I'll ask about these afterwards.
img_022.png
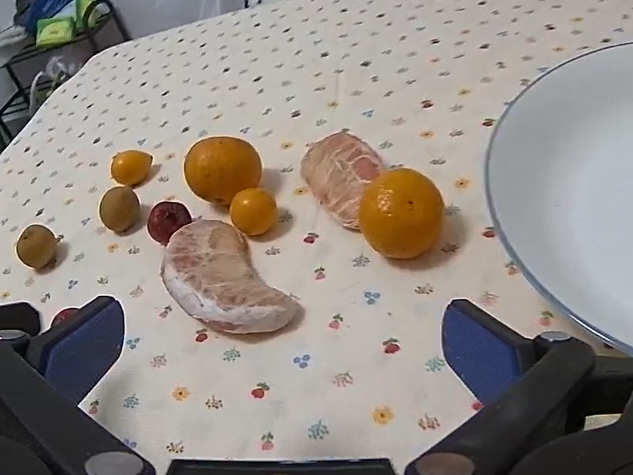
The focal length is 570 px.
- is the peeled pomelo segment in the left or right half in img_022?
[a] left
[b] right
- a
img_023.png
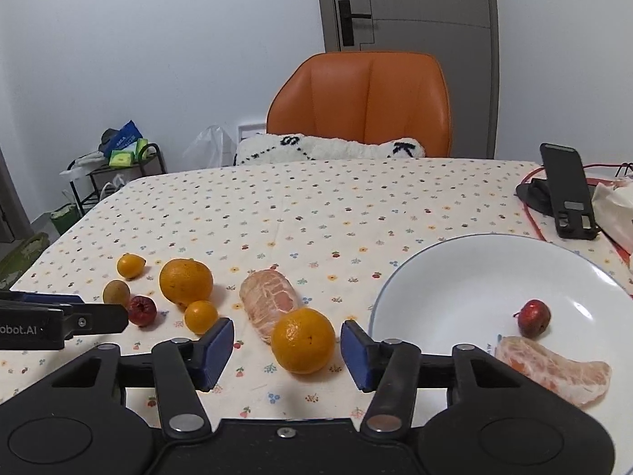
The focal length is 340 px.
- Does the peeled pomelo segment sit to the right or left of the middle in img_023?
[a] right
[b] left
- a
